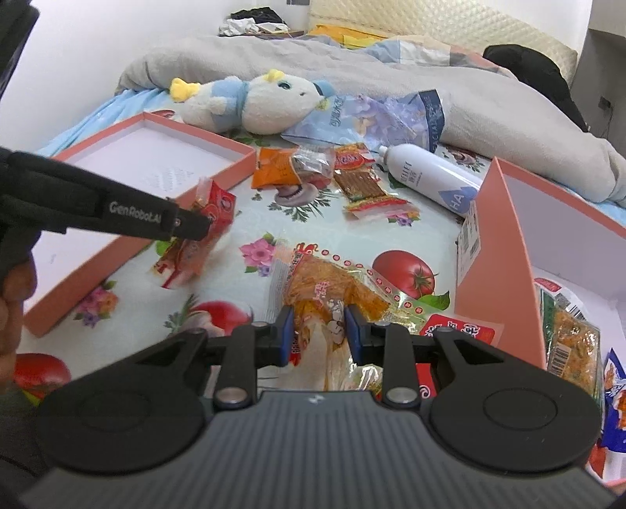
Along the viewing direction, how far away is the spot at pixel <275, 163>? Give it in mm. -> 366 mm.
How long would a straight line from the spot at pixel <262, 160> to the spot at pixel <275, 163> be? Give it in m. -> The distance is about 0.039 m.
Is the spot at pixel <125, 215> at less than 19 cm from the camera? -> Yep.
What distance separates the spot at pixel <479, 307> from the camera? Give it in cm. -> Estimated at 19.9 cm.
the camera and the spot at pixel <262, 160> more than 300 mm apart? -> Yep.
